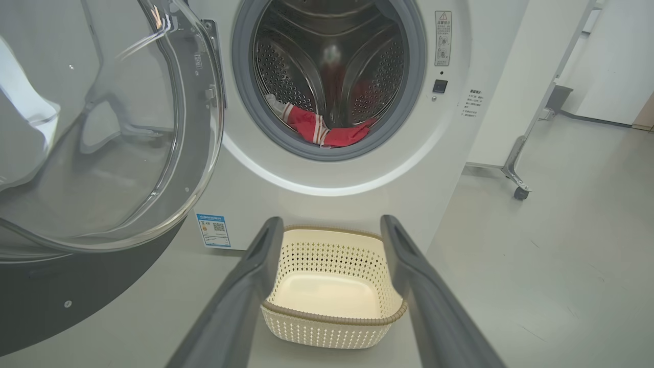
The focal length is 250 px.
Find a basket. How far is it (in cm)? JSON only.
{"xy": [332, 307], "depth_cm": 56.1}
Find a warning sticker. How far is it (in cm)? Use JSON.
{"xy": [212, 223], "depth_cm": 59.1}
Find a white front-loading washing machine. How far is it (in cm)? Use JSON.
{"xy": [405, 67], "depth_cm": 40.9}
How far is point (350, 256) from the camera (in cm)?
60.4
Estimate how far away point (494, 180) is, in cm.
121.5
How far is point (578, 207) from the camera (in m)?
1.081
